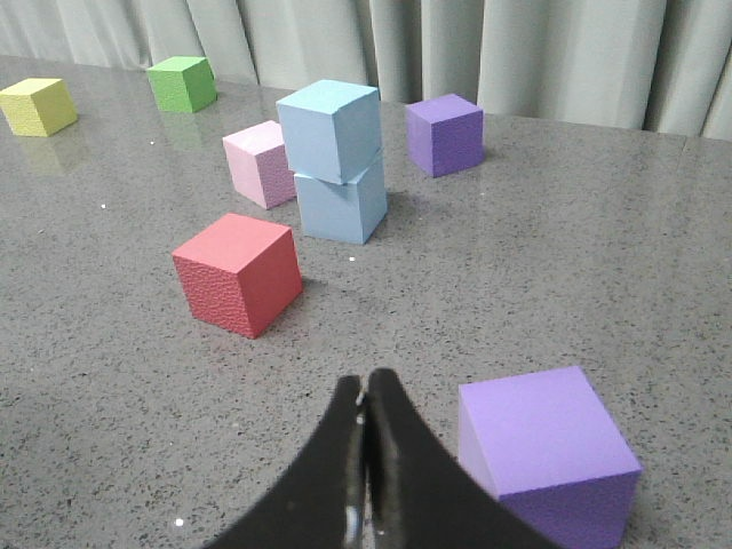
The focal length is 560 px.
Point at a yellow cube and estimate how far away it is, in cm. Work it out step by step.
Pixel: (37, 105)
Edges: (25, 79), (50, 134)
Apparent size = √((50 − 25)² + (134 − 79)²) = 60 px
True size ≈ 8.4 cm
Distance = focal length × true size ÷ apparent size = 560 × 8.4 ÷ 60 = 78.4 cm
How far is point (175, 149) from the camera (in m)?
0.705
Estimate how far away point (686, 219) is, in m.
0.484
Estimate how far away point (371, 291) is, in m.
0.441
